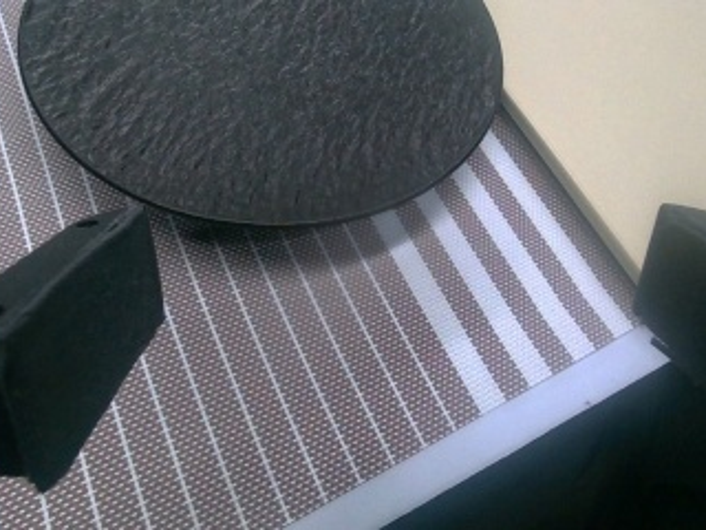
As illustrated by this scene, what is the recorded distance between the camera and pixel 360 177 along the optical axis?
0.19m

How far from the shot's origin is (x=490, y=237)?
20.7 cm

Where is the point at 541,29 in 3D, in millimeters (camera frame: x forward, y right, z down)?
(264, 106, -132)

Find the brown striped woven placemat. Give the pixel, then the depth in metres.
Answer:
[340,363], 0.175 metres

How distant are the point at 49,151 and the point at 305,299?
0.12m

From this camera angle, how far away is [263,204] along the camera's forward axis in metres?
0.18

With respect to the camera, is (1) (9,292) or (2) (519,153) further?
(2) (519,153)

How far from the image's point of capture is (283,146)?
196 millimetres

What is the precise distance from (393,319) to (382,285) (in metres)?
0.01

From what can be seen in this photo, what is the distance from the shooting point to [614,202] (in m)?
0.21

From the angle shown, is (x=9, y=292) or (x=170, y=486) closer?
(x=9, y=292)

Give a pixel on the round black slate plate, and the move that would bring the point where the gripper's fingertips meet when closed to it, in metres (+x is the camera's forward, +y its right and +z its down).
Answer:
(252, 100), offset (0.101, -0.051, -0.066)

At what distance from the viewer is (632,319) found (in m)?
0.20

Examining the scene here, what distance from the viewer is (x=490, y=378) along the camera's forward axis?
17.9 cm

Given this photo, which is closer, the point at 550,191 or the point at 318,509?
the point at 318,509

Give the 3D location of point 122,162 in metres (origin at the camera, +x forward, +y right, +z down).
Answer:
(0.178, -0.085, -0.038)

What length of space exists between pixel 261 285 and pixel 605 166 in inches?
6.69

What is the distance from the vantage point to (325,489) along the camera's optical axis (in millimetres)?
157

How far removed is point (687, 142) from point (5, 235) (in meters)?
0.31
